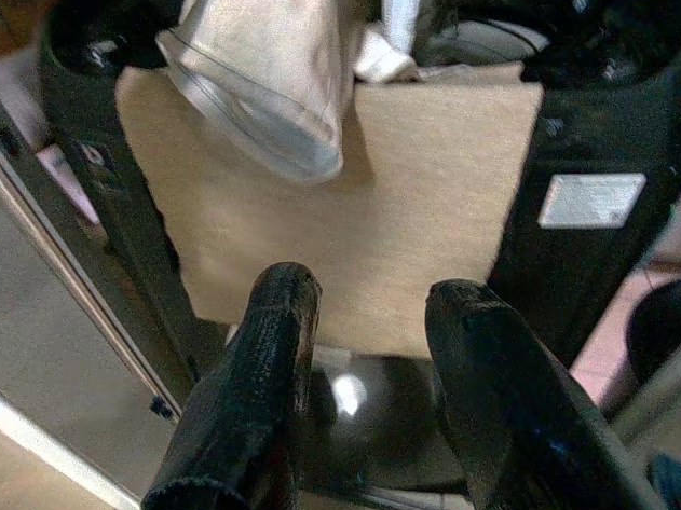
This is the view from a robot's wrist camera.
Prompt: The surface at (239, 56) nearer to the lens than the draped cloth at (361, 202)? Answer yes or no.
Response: Yes.

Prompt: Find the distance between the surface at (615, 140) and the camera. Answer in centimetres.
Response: 30.3 cm.

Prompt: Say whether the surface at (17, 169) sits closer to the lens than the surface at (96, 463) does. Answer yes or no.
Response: Yes.

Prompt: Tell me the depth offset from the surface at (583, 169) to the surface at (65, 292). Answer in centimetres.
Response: 21.1 cm.

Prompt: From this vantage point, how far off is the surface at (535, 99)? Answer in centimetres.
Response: 29.2 cm.

